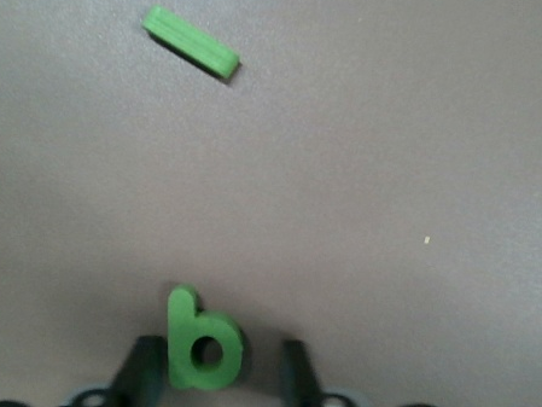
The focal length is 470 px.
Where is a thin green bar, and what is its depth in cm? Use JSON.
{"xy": [162, 24], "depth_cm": 14.7}
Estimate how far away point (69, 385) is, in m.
0.157
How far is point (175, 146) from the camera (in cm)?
15.5
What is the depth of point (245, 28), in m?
0.154
